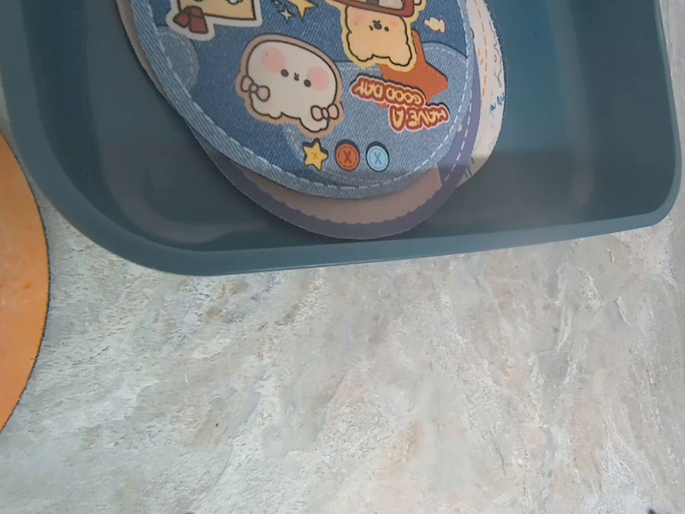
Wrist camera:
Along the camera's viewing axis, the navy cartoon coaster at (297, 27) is 24.0 cm out.
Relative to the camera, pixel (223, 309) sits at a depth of 23.4 cm.
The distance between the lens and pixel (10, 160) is 20.6 cm.
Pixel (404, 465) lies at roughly 25.7 cm from the camera.
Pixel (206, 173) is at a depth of 23.6 cm.
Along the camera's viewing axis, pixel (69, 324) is 21.2 cm out.
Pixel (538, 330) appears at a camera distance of 30.3 cm.
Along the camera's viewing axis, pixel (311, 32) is 24.2 cm out.
